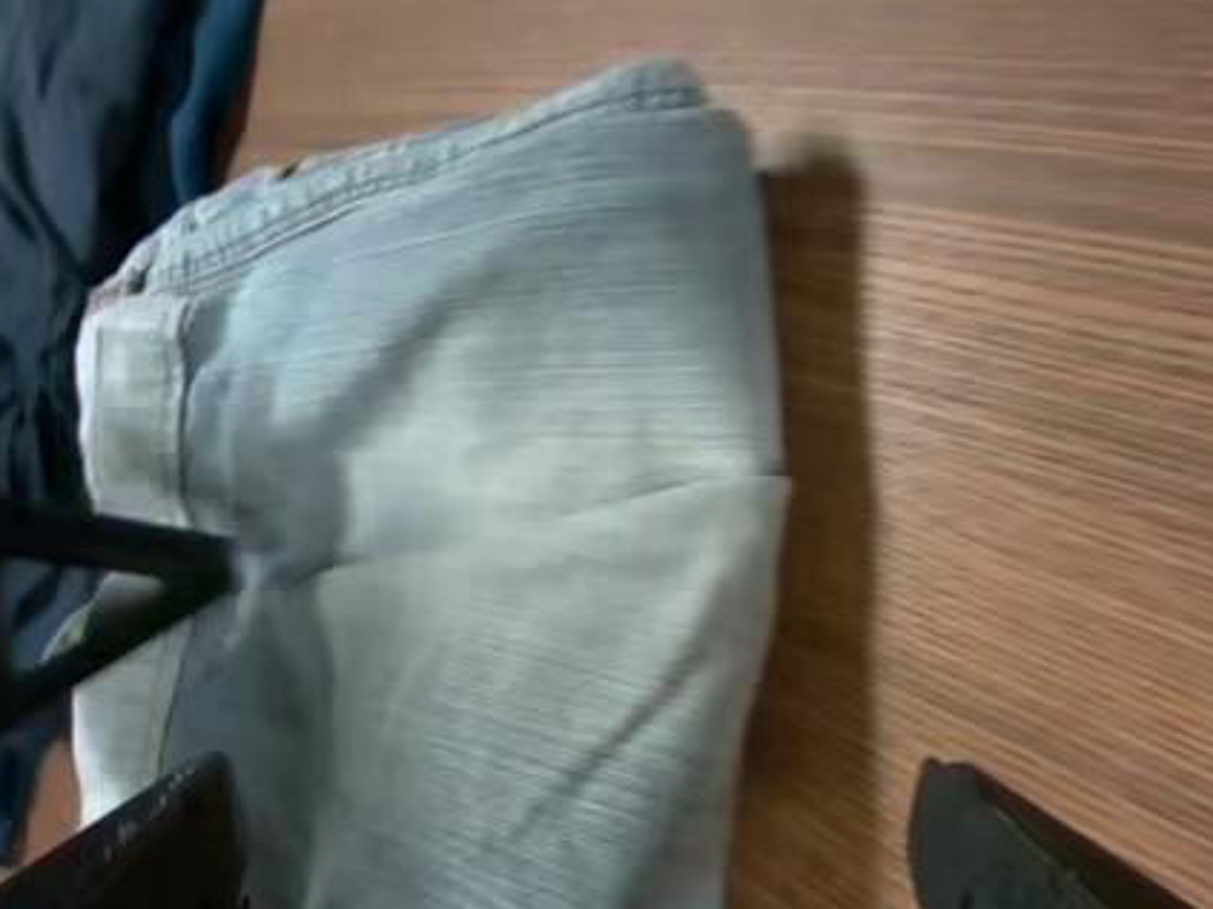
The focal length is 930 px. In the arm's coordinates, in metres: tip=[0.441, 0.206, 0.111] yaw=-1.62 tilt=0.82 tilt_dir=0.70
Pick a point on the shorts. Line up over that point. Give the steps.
Shorts: at (523, 523)
Going straight down, the gripper lands at: (947, 695)
Error right in the picture ≈ -0.079 m
Error up in the picture ≈ 0.035 m
Picture right, in the arm's axes = (cos(yaw), sin(yaw)) = (cos(-1.62), sin(-1.62)) = (-0.049, -0.999)
Picture up, in the arm's axes = (-sin(yaw), cos(yaw)) = (0.999, -0.049)
Move = error right × picture right + error up × picture up = -0.079 × (-0.049, -0.999) + 0.035 × (0.999, -0.049) = (0.039, 0.077) m
New position = tip + move = (0.441, 0.206) + (0.039, 0.077) = (0.480, 0.283) m
Distance to move = √(0.039² + 0.077²) = 0.086 m
Already lined up (within 0.02 m)? 0.086 ≥ 0.02, so no
